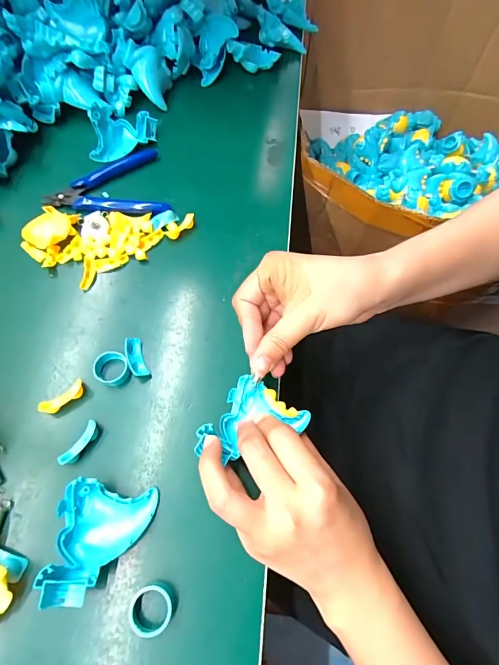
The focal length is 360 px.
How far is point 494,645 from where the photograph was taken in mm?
235

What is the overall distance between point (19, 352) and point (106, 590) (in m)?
0.191

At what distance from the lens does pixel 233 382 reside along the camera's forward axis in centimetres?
29.3

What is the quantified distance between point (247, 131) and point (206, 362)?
300 millimetres

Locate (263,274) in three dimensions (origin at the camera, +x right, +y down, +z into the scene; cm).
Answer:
(1.0, -4.1, 25.9)

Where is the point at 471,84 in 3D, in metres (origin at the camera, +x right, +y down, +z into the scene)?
(0.461, -0.517, 0.755)

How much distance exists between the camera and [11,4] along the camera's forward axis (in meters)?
0.382

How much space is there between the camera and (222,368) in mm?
296

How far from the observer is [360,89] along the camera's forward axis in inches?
31.43

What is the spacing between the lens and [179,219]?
35.3 centimetres

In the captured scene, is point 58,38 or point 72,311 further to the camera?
point 58,38

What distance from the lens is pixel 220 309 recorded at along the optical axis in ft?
1.038

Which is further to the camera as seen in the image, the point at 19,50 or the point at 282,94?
the point at 282,94

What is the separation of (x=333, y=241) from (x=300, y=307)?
0.280 metres

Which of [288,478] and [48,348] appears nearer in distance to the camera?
[288,478]

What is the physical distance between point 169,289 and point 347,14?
0.677m

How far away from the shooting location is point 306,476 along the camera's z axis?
0.693 feet

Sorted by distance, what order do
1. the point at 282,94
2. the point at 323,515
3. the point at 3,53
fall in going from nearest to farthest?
the point at 323,515 < the point at 3,53 < the point at 282,94

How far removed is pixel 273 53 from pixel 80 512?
1.718 ft

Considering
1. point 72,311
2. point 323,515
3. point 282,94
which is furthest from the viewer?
point 282,94

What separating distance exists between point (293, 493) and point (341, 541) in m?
0.041

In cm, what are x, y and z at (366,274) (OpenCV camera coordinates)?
(8.1, -4.1, 25.2)

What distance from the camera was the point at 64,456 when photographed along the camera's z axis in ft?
0.842
